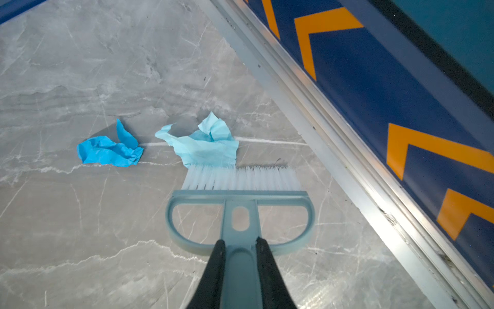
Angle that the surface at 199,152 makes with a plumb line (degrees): 73 deg
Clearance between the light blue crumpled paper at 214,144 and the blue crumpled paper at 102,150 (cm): 1.6 centimetres
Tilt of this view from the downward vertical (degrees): 11 deg
